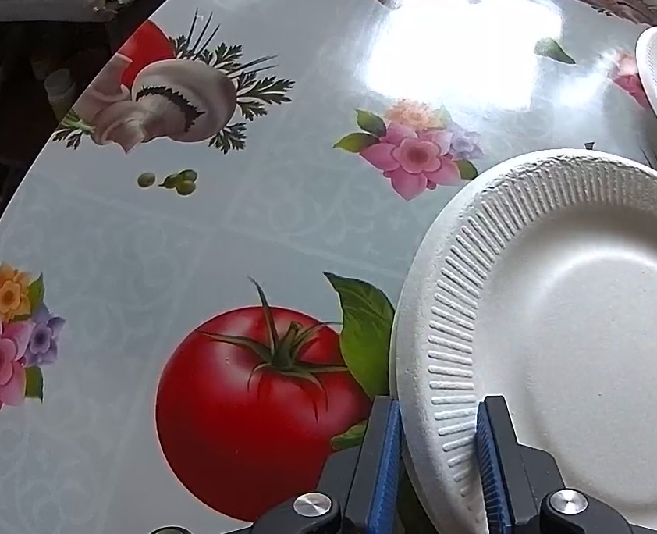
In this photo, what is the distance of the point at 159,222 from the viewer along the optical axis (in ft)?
0.562

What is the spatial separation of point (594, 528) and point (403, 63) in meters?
0.217

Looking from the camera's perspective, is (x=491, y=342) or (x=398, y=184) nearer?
(x=491, y=342)

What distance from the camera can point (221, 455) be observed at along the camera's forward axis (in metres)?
0.133

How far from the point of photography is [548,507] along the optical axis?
68 mm

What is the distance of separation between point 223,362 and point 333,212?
0.067 m

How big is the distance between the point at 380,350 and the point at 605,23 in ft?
0.966

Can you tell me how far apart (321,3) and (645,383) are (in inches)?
9.83

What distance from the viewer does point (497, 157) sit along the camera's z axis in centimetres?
19.3

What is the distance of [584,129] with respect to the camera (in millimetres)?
207

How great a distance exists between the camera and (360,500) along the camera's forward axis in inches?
3.11

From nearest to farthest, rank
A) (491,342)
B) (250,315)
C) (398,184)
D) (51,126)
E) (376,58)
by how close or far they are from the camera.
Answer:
(491,342), (250,315), (398,184), (376,58), (51,126)

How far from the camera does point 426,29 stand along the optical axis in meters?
0.239

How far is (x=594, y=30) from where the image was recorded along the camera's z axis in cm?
26.2

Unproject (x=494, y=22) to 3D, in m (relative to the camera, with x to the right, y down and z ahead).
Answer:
(0.092, -0.149, 0.249)

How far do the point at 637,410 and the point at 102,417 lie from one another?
174mm

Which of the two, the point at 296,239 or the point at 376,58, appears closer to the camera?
the point at 296,239

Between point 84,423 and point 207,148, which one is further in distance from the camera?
point 207,148

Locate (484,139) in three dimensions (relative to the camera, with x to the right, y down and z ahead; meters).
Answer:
(0.067, -0.057, 0.198)

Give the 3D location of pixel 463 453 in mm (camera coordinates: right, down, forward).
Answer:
(33, 48, 113)

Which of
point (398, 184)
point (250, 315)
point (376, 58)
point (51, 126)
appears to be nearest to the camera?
point (250, 315)

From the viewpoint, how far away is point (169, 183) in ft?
0.592
